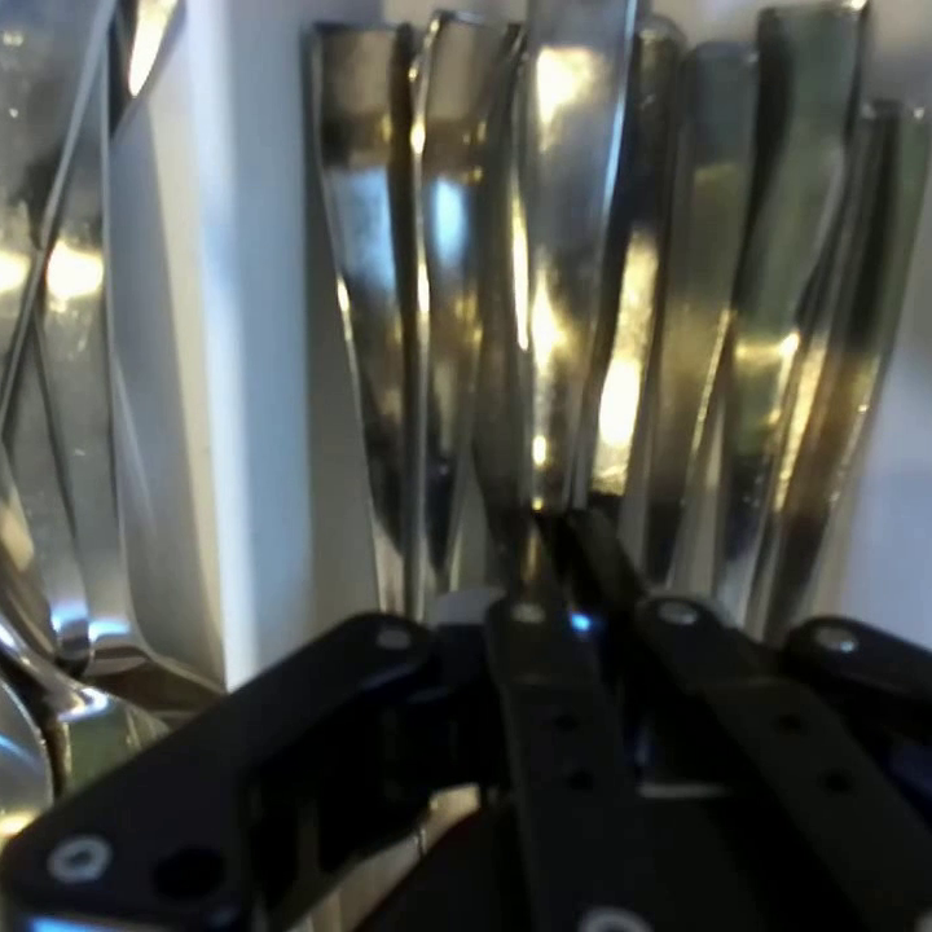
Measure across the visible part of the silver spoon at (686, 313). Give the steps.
Real size: about 1.2 cm
Endpoints: (660, 311), (729, 318)
Apparent size = sqrt((729 - 660)^2 + (318 - 311)^2) = 69 px
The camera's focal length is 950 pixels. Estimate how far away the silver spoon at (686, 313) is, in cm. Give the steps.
Distance = focal length * real size / apparent size = 950 * 1.2 / 69 = 16.5 cm
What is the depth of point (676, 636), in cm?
12.2
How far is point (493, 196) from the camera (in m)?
0.158
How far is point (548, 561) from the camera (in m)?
0.156
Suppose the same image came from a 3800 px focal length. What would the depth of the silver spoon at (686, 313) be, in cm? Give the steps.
Distance = focal length * real size / apparent size = 3800 * 1.2 / 69 = 66.1 cm
